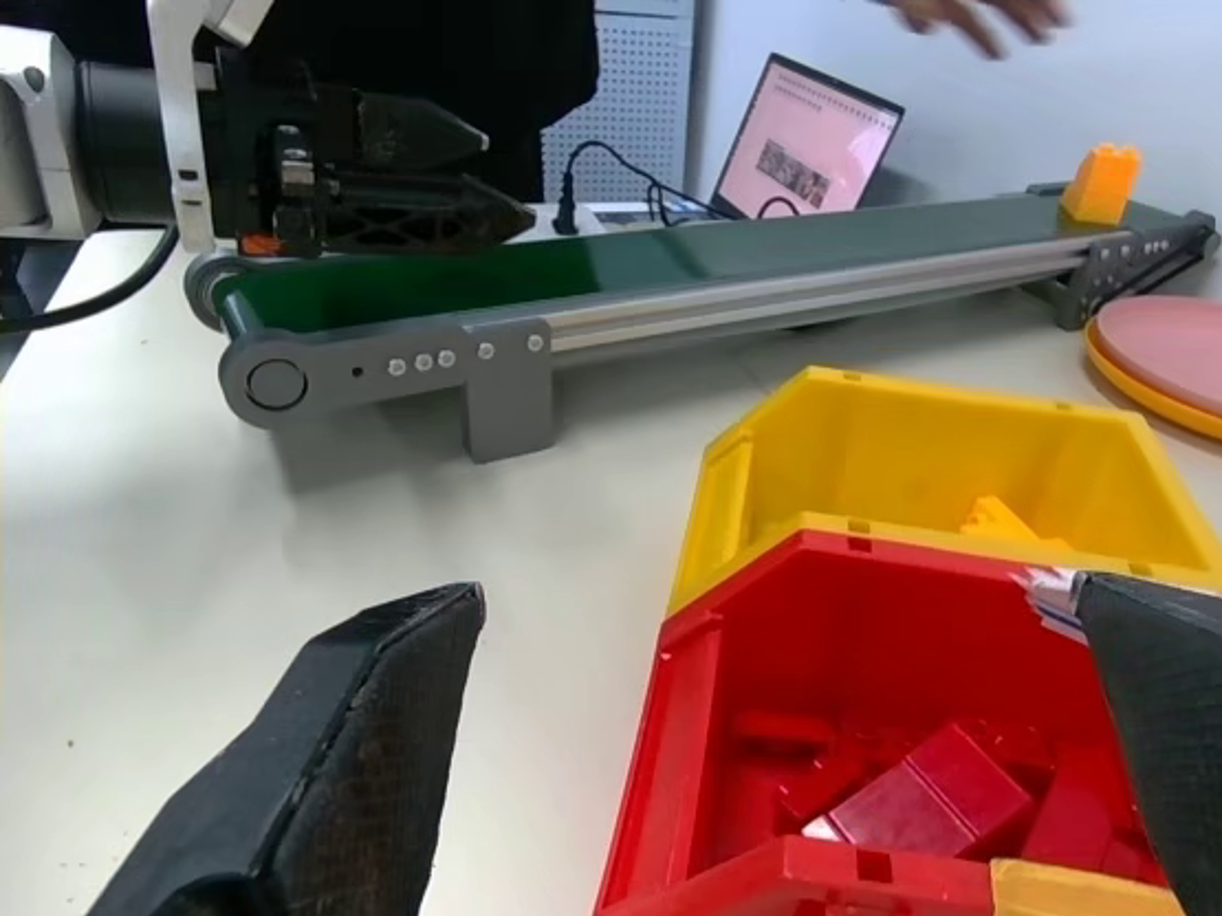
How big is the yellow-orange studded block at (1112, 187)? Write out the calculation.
Real size ≈ 4.1 cm
Edge pixels: (1080, 174), (1131, 195)
Apparent size = √((1131 − 1080)² + (195 − 174)²) = 55 px
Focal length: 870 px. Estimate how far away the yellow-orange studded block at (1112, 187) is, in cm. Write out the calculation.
Depth = focal length × real size / apparent size = 870 × 4.1 / 55 = 64.9 cm
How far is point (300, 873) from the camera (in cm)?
5.9
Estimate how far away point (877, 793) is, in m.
0.23
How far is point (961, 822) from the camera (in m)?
0.22
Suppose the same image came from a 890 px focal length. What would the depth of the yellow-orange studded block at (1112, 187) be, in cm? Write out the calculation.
Depth = focal length × real size / apparent size = 890 × 4.1 / 55 = 66.3 cm
